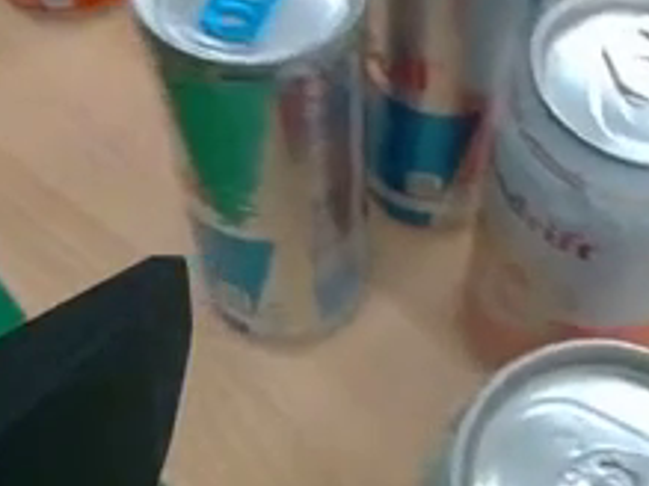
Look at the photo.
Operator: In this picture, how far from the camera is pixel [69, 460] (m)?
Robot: 0.082
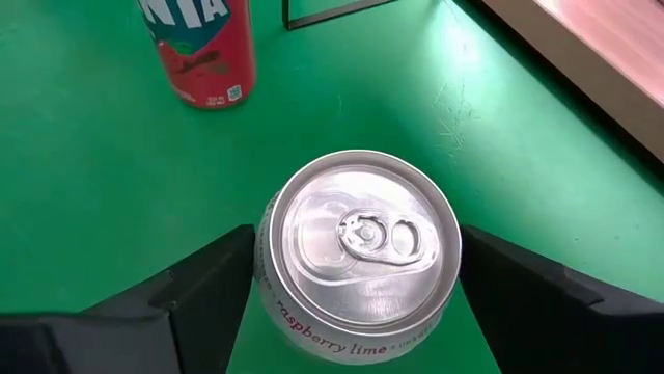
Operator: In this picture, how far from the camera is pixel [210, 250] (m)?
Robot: 0.083
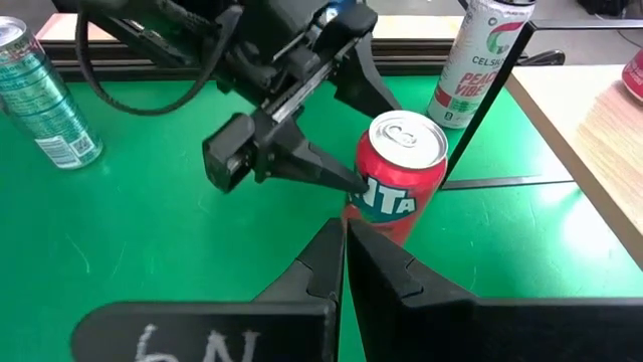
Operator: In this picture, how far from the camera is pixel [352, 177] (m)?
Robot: 0.224
